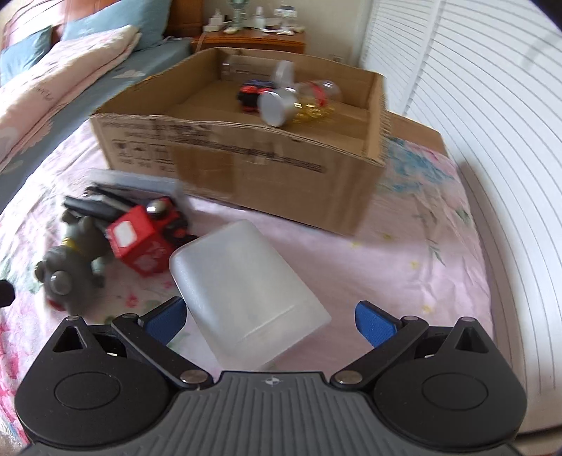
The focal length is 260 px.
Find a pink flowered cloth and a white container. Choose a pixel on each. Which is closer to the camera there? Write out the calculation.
Pink flowered cloth: pixel (412, 259), depth ≈ 19.9 cm
White container: pixel (250, 306), depth ≈ 11.4 cm
Depths: 11.4 < 19.9
Answer: white container
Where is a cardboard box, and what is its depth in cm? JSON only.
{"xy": [180, 122], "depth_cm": 16.1}
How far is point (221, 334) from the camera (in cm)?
10.8
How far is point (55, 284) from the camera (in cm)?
13.0
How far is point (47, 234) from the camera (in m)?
0.190
